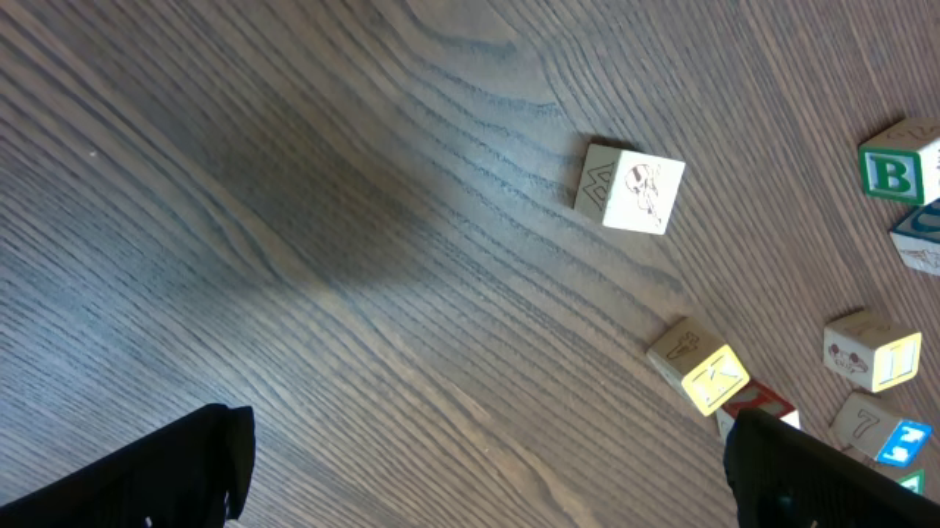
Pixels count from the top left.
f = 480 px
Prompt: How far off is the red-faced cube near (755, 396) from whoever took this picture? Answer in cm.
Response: That's 27.1 cm.

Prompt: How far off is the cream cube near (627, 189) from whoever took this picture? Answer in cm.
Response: That's 19.0 cm.

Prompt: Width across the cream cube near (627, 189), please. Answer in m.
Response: Looks like 0.038 m.

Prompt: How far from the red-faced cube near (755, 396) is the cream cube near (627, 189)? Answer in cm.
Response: Approximately 16.6 cm.

